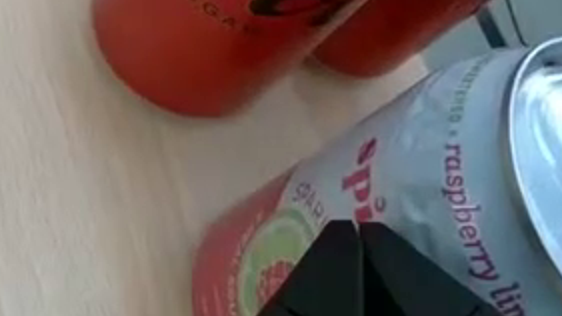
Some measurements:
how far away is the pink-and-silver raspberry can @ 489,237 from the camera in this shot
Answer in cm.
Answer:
About 9.4 centimetres.
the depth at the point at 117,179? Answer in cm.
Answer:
The point at 117,179 sits about 19.0 centimetres away.
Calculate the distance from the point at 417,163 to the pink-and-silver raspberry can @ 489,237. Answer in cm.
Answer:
Approximately 1.7 centimetres.
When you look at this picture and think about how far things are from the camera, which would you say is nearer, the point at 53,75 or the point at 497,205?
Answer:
Going with the point at 497,205.
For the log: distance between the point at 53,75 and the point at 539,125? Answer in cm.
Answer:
They're about 14.2 centimetres apart.
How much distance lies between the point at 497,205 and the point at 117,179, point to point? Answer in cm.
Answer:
Best guess: 12.5 centimetres.
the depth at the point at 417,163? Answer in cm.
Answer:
Roughly 10.4 centimetres from the viewpoint.
